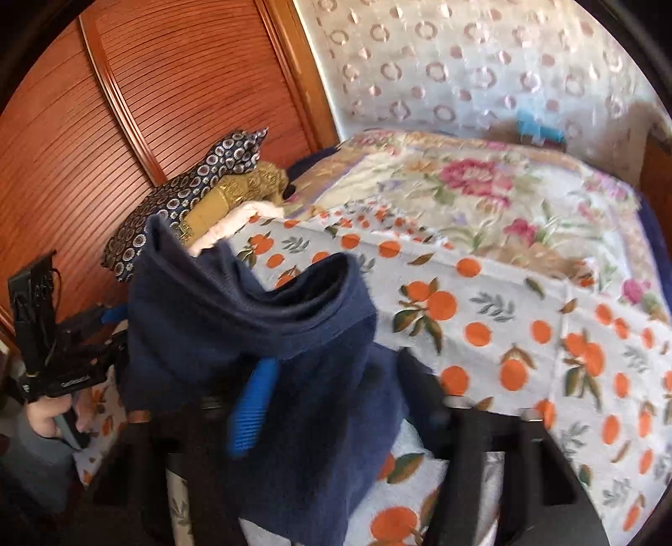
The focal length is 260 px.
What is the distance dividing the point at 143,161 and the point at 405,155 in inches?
36.08

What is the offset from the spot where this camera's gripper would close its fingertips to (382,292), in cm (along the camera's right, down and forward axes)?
(3.7, -3.2, 7.7)

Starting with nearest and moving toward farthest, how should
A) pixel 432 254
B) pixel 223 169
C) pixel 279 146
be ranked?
pixel 432 254, pixel 223 169, pixel 279 146

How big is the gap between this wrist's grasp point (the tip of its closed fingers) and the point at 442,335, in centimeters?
8.3

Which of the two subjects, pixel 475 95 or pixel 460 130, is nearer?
pixel 475 95

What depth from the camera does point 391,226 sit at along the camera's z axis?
622 mm

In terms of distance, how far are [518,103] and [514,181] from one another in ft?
3.227

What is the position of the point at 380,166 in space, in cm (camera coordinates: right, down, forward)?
(16.3, -42.4, 85.1)

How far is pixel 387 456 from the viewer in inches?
5.04

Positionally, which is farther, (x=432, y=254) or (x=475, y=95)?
(x=475, y=95)

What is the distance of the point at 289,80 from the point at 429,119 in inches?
41.97

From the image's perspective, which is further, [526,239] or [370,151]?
[370,151]

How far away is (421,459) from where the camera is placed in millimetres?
121

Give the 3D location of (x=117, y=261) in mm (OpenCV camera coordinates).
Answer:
(-249, -28, 222)

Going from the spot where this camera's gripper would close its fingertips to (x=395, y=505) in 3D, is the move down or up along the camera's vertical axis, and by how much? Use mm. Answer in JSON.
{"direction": "down", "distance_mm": 89}

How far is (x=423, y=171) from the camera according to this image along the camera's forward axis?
2.603 feet

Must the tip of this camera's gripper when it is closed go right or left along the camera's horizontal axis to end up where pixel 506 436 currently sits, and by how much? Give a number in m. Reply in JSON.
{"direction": "right", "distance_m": 0.055}

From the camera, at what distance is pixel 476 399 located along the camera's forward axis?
5.25 inches

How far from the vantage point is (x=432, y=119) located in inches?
55.43

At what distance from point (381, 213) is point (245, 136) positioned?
432 millimetres

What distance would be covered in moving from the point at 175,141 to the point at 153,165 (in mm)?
101

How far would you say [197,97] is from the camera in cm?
57.1

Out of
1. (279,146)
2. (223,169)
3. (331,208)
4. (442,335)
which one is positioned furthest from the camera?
(279,146)

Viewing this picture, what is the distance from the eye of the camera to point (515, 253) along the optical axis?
0.468m

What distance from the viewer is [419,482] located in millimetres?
112

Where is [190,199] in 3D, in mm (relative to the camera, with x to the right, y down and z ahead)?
(-173, -105, 268)
